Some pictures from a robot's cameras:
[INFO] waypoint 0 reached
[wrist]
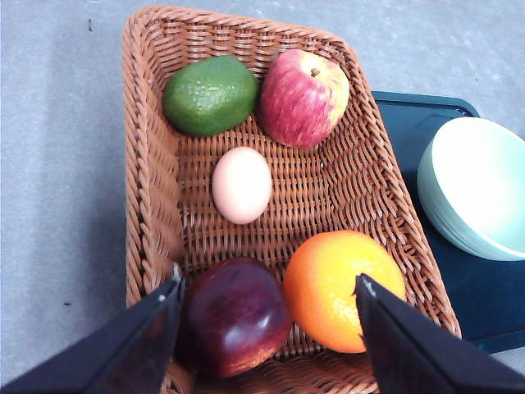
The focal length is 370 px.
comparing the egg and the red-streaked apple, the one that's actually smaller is the egg.
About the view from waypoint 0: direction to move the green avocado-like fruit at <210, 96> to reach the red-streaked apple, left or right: right
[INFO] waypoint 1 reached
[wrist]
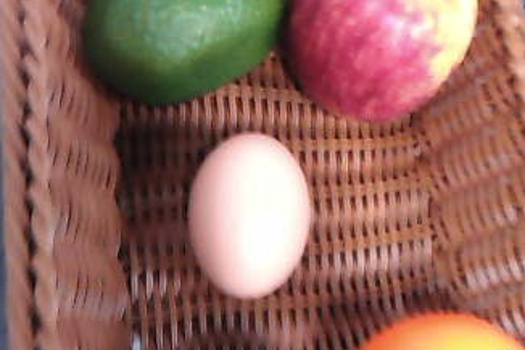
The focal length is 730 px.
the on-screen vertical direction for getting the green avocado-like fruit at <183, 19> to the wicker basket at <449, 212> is down
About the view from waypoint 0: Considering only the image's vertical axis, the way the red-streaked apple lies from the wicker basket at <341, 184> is up.
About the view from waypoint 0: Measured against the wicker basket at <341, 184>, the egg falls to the left in the image.
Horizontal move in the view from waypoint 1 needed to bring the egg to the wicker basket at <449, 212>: right.
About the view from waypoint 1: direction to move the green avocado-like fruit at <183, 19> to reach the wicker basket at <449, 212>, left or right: right
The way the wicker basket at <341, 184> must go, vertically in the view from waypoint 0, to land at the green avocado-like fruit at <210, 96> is up.
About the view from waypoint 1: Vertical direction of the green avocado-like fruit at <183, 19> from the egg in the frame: up
